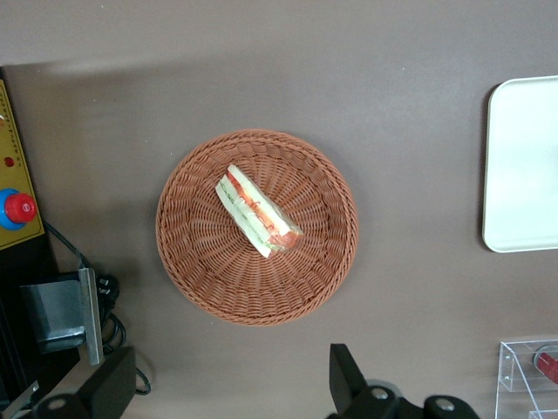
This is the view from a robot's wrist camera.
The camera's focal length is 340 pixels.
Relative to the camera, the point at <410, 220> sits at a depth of 0.543 metres.
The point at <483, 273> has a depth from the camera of 0.561 metres.
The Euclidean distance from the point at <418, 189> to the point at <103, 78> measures 0.511 metres.
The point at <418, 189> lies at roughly 0.534 metres from the camera.
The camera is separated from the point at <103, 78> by 0.500 metres.
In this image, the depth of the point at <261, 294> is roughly 0.550 metres.
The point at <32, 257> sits 0.509 metres from the camera.
